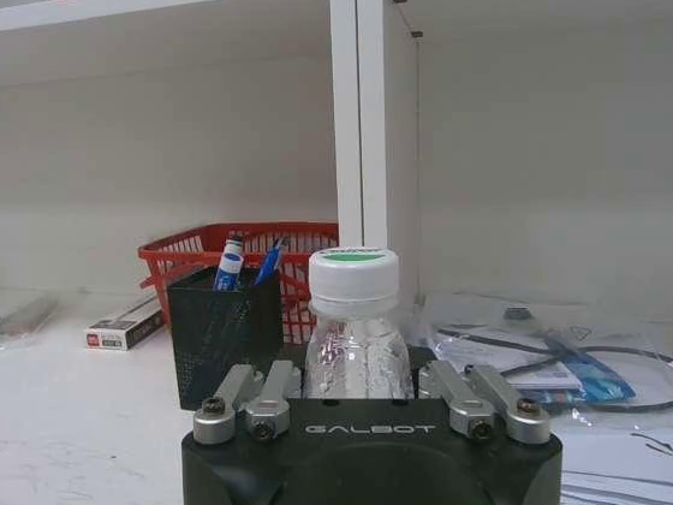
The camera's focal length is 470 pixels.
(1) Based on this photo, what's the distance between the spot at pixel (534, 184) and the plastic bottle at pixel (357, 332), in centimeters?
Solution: Best guess: 44.8 cm.
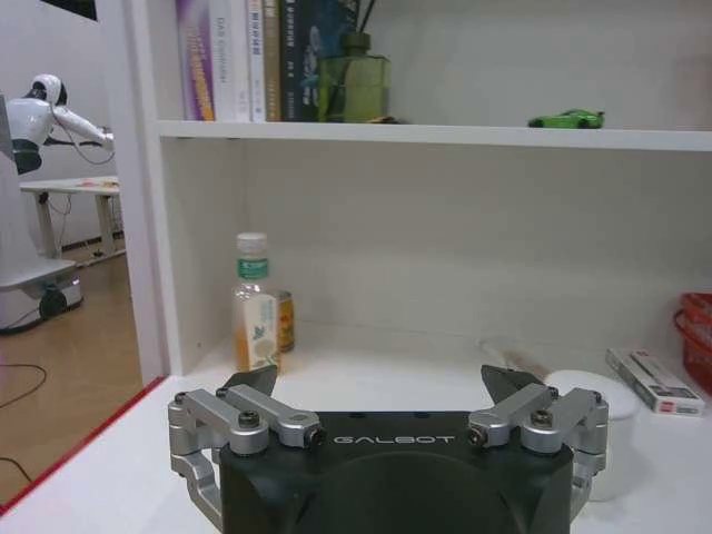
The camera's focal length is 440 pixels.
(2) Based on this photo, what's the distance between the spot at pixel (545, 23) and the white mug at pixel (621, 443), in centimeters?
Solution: Best guess: 56.3 cm.
